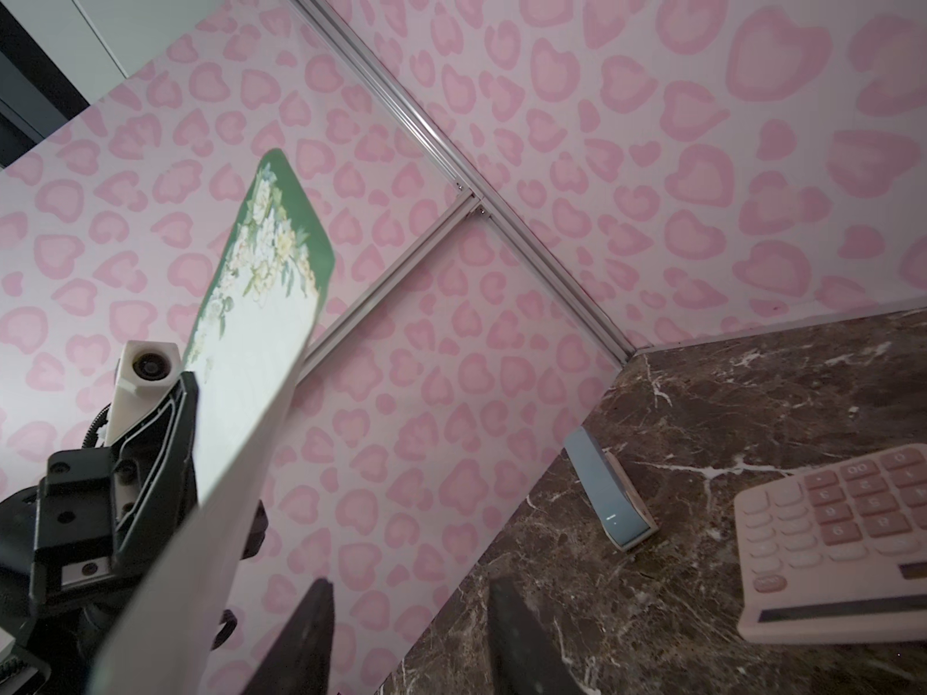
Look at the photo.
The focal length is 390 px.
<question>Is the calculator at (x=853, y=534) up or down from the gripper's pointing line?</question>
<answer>down</answer>
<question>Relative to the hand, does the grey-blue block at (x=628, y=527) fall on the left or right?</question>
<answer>right</answer>
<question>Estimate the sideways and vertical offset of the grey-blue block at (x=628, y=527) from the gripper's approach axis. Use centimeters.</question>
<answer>21.5 cm right / 22.4 cm down</answer>
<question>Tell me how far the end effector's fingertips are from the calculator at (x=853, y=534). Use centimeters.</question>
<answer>~32.0 cm</answer>
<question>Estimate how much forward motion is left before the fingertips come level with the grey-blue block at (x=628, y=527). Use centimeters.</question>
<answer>~19.7 cm</answer>
